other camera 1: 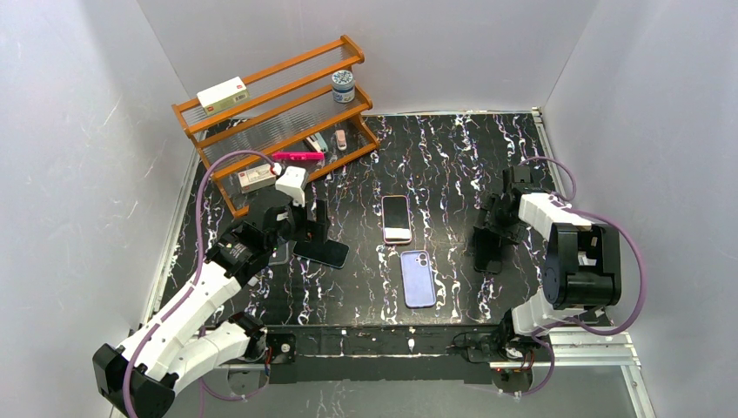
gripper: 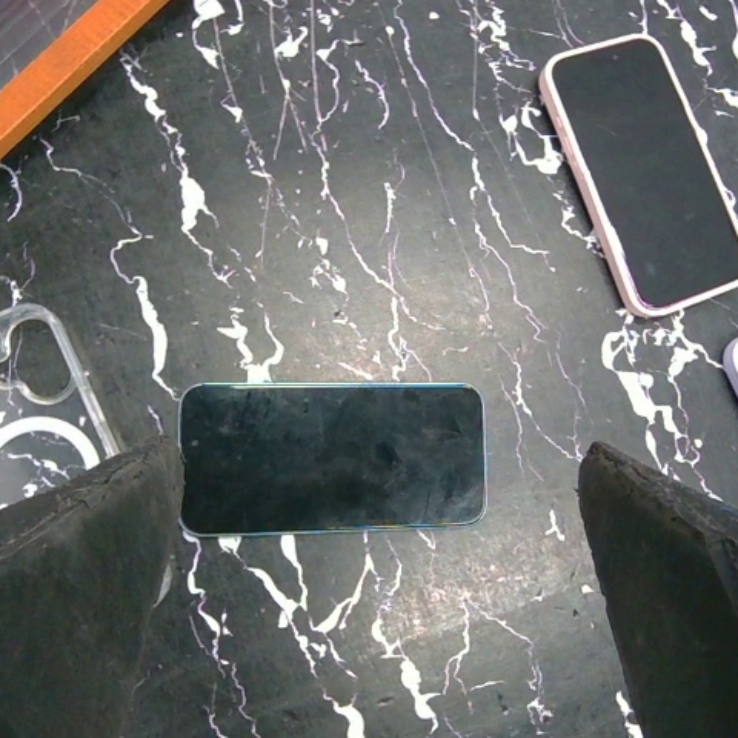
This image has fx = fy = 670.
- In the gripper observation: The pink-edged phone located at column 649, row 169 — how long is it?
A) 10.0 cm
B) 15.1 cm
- B
